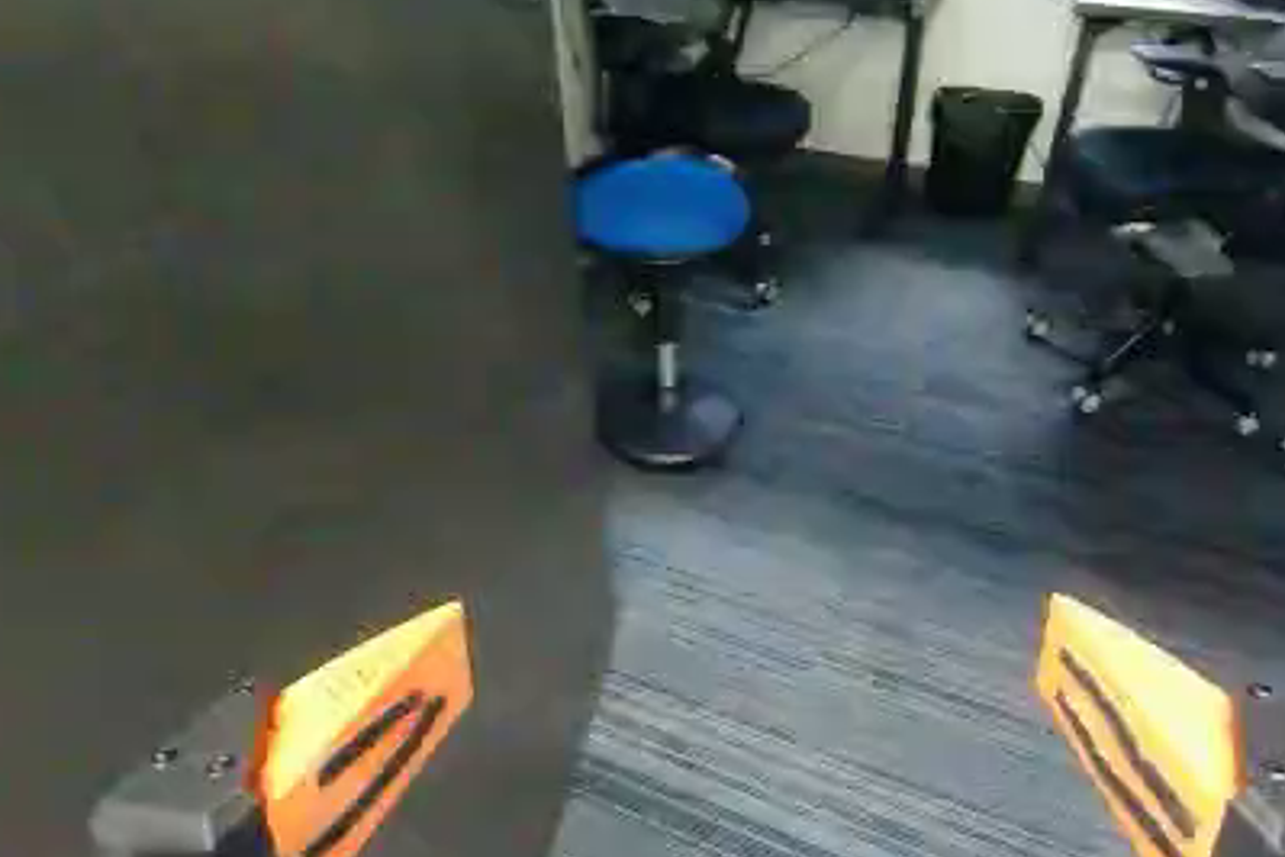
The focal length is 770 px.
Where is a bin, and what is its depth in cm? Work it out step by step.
Location: (980, 124)
Edges: (931, 148), (1021, 156)
Size in the image = sqrt((1021 - 931)**2 + (156 - 148)**2) = 90 px
Actual size ~ 30.5 cm
Depth = focal length * actual size / size in the image = 770 * 30.5 / 90 = 260.9 cm
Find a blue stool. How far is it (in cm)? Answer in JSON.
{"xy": [658, 217], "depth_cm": 132.7}
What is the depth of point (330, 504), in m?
0.450
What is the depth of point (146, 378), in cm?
31.5
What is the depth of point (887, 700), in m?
1.188
